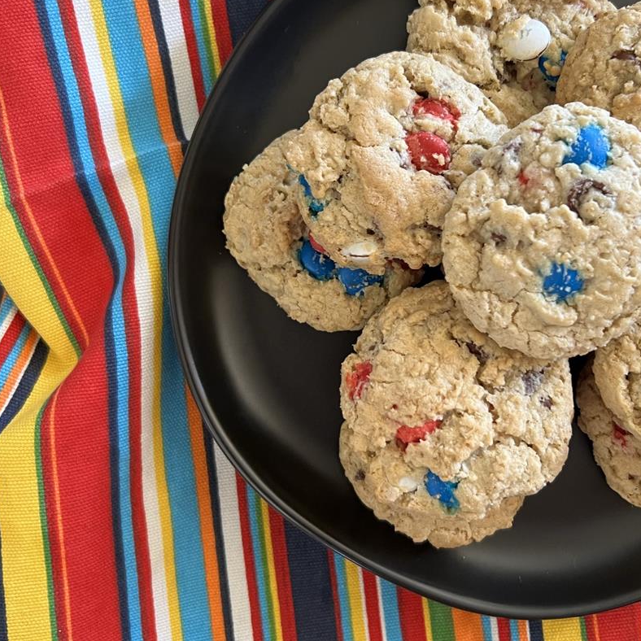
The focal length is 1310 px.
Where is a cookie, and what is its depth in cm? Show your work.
Position in the image: (449, 420)
Edges: (381, 311), (509, 525)
Size in the image = √((509 − 381)² + (525 − 311)²) = 249 px
Real size ≈ 7.3 cm
Distance = focal length × real size / size in the image = 1310 × 7.3 / 249 = 38.4 cm
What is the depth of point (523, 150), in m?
0.359
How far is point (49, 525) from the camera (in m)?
0.449
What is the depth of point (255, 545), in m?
0.459
